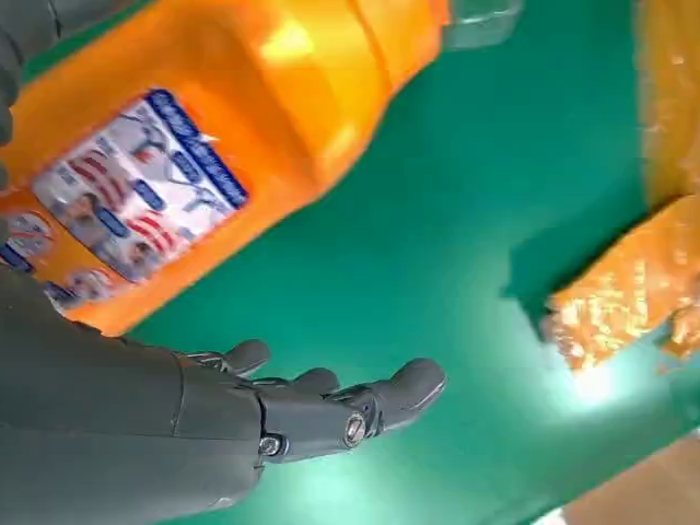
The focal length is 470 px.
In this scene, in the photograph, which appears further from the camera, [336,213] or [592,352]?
[592,352]

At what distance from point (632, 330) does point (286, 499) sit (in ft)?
1.027

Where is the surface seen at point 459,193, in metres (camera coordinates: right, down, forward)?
(0.060, -0.038, 0.263)

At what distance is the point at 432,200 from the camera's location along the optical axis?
25.9cm

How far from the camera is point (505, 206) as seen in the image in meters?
0.282

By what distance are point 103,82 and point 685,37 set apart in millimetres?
279

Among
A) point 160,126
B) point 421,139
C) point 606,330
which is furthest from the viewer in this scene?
point 606,330

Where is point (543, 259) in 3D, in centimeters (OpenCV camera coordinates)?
(13.0, -0.2, 32.5)

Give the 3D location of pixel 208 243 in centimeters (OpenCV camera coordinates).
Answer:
(-4.8, -0.7, 16.0)

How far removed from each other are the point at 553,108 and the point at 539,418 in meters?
0.328

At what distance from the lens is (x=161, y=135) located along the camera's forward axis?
0.438 ft

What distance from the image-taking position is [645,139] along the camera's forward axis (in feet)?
0.951

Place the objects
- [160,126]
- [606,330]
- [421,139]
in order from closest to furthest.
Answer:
[160,126] → [421,139] → [606,330]

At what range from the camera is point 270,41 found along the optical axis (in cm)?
11.9

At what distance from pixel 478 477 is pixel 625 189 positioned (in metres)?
0.334

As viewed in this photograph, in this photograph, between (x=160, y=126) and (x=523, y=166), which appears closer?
(x=160, y=126)

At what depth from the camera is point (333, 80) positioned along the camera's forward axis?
130mm

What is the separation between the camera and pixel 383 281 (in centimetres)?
28.2

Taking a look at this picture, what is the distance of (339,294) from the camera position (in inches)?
10.85

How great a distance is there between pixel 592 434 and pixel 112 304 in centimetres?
54.1

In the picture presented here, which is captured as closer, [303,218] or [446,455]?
[303,218]

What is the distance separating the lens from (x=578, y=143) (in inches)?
10.73

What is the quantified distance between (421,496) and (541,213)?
1.087 feet
